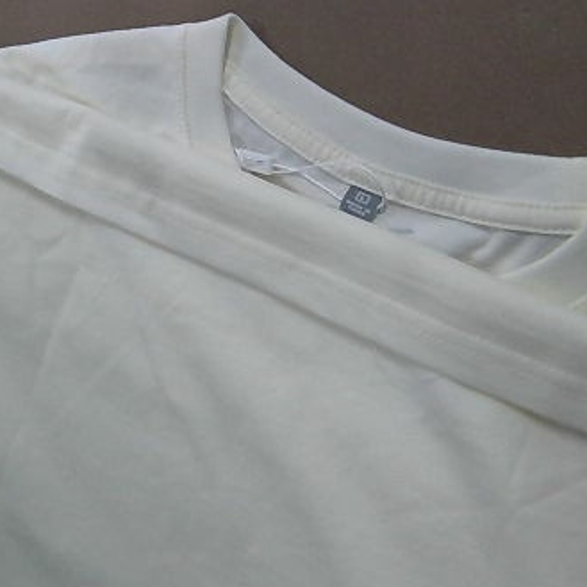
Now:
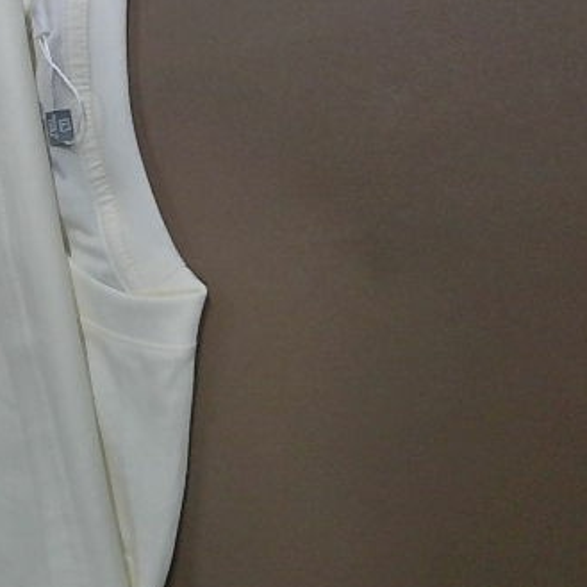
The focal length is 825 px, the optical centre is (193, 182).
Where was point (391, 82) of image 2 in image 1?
[521, 0]
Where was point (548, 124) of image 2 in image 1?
out of view
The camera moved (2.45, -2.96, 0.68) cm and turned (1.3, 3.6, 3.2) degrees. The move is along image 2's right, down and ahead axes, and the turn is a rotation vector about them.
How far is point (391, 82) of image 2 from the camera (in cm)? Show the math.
Same point in image 1: (521, 0)
Lens distortion: small
Corrected for the turn = (521, 0) rotated by (-1.3, -3.6, -3.2) degrees = (451, 7)
Parallax in y = 7 - 82 = -75 px
Pixels from centre = 7 - 182 = -175 px
Depth = (focal length * move down - pixels from centre * move ahead) / parallax = (825 * (-2.96) - (-175) * 0.68) / (-75) = (-2442 - (-119)) / (-75) = -2323 / (-75) = 31.0 cm
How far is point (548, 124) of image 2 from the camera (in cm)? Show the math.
Same point in image 1: out of view, so can't triangulate
Estimated depth: about 28.9 cm
